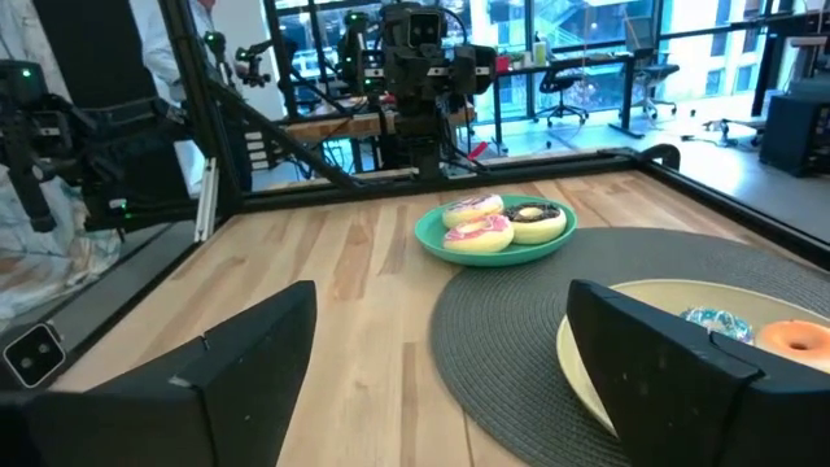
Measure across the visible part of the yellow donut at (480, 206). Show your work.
Actual span ≈ 8.0 cm
Edge pixels: (443, 218), (502, 200)
Apparent span = √((502 - 443)² + (218 - 200)²) = 62 px
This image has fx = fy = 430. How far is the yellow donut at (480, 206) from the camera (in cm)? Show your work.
Depth = focal length · actual span / apparent span = 430 · 8.0 / 62 = 55.5 cm
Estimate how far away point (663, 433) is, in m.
0.07
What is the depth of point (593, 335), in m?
0.10
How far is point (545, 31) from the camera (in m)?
3.96
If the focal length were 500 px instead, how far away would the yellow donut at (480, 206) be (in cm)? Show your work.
Depth = focal length · actual span / apparent span = 500 · 8.0 / 62 = 64.5 cm
